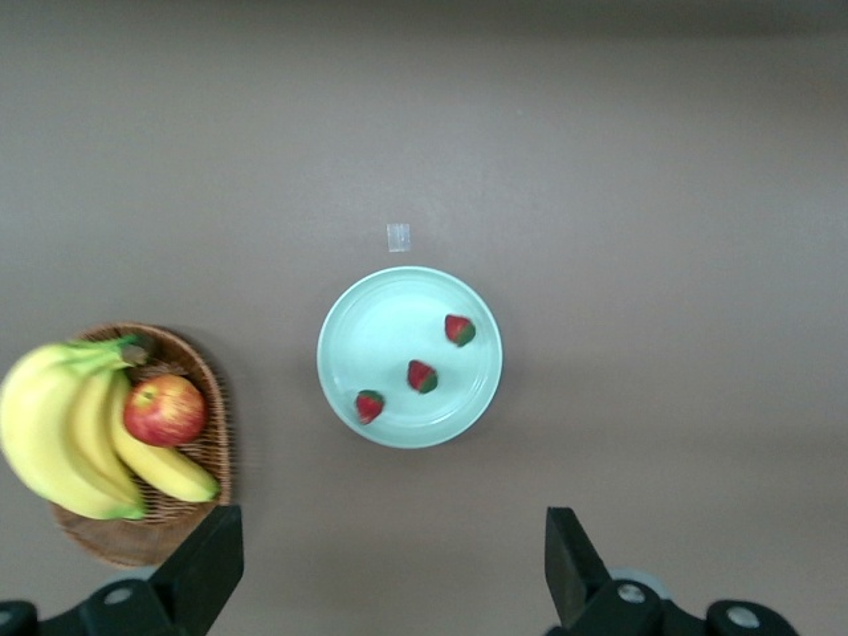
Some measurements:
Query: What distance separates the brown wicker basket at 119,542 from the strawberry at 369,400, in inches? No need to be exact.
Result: 13
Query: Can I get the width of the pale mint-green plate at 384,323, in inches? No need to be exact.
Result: 8
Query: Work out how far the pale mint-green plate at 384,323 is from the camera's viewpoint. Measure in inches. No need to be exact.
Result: 22
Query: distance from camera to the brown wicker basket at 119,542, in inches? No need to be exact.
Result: 23
